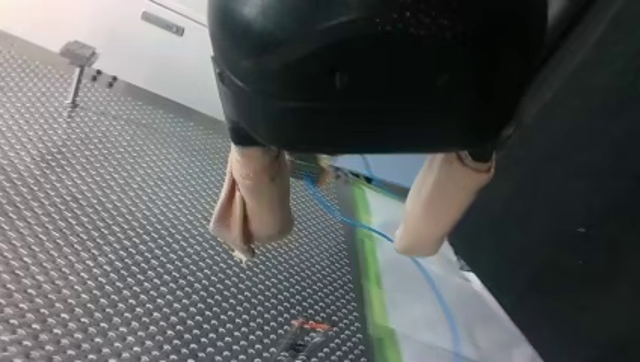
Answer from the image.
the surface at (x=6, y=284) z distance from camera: 477 millimeters
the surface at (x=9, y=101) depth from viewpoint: 698 millimeters
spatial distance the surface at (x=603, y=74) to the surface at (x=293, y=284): 723 millimeters
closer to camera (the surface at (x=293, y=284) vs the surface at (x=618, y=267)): the surface at (x=293, y=284)
